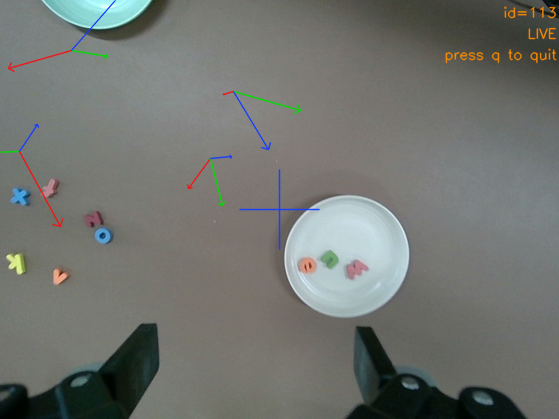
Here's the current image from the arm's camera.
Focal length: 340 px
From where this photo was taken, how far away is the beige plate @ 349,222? 54.8 cm.
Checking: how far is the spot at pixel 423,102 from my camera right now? 52.7 cm.
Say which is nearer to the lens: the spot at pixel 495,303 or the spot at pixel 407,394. The spot at pixel 407,394.
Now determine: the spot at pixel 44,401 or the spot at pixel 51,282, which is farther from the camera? The spot at pixel 51,282.
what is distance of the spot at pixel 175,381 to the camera 59.1 cm.
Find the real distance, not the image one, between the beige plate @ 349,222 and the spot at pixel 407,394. 45.6 cm.
